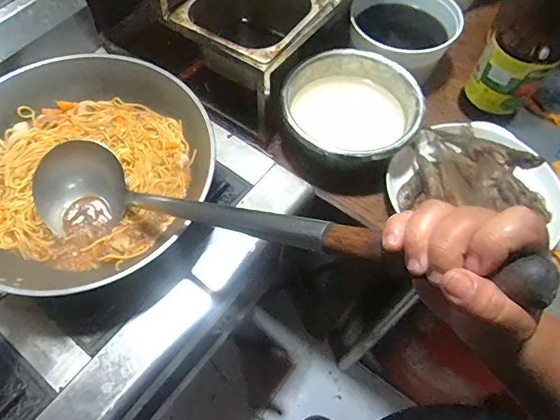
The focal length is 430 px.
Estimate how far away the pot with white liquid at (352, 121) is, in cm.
64.5
